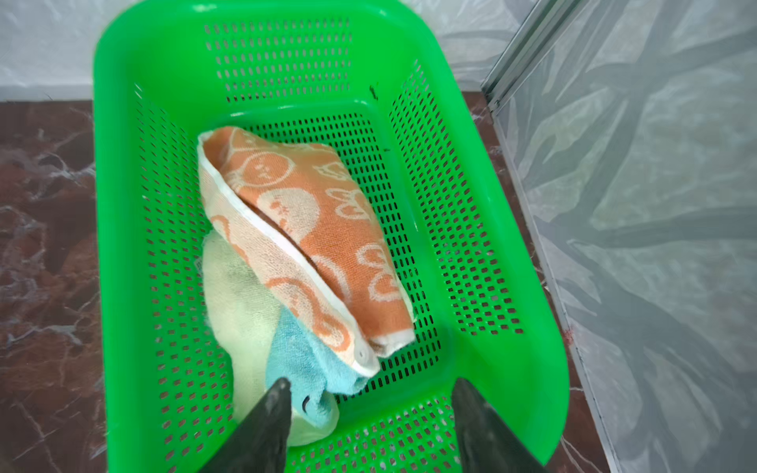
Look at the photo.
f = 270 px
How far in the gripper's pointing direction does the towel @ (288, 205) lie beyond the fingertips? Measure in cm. about 11.3 cm
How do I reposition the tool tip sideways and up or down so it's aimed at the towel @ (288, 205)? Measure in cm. left: 5.3 cm / up: 2.3 cm
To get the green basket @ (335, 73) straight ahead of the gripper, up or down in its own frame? up
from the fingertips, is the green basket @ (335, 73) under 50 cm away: yes
